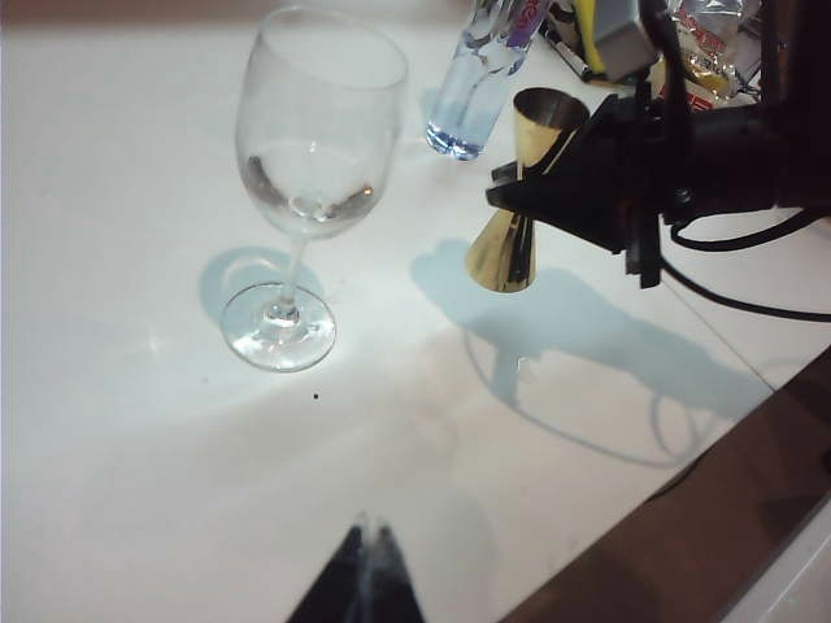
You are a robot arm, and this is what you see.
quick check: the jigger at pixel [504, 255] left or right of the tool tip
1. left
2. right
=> 2
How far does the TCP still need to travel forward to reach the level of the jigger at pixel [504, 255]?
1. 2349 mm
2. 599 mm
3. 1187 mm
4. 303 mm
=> 4
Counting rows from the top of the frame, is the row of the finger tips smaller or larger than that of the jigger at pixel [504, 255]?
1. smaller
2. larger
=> 2
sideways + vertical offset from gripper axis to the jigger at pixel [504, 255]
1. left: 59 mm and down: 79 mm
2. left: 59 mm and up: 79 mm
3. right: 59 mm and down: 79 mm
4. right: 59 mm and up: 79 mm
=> 3
